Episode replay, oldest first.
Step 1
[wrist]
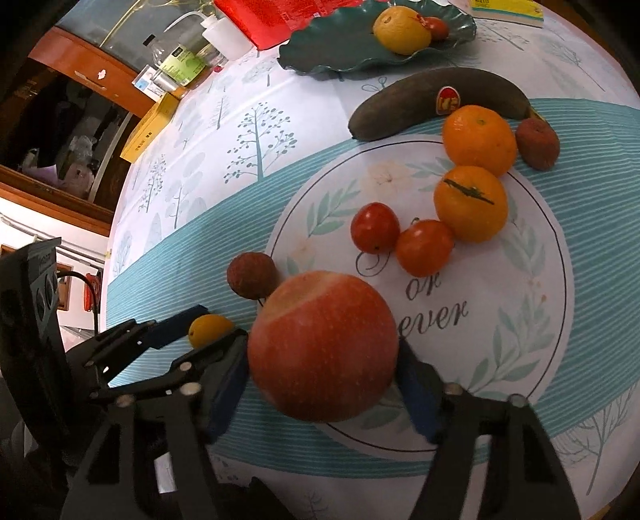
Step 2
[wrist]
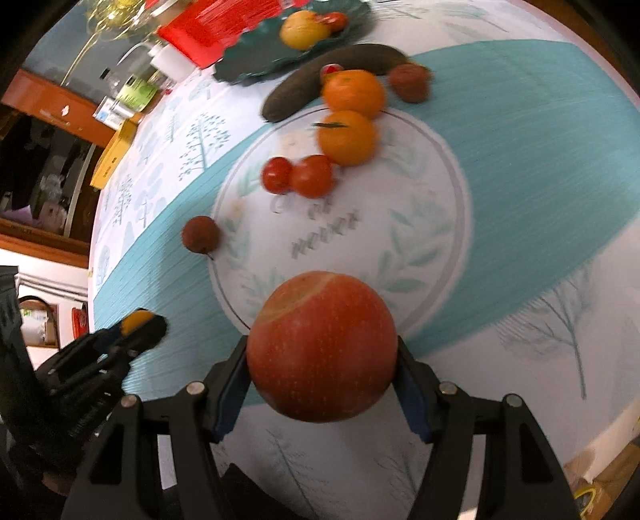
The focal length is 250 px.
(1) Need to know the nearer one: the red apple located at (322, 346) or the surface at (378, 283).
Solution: red apple located at (322, 346)
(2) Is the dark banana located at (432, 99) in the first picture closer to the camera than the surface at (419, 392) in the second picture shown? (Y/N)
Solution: N
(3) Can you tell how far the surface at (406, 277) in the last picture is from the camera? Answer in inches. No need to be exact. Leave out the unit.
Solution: 5
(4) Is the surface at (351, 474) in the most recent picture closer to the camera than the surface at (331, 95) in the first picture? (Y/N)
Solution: Y
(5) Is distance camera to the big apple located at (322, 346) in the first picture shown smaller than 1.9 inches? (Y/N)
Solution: N
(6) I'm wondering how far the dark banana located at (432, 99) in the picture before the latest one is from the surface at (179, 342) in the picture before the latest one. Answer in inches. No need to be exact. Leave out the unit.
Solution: 11
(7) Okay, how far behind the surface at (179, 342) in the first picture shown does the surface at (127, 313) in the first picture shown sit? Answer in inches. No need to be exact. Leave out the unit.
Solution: 3
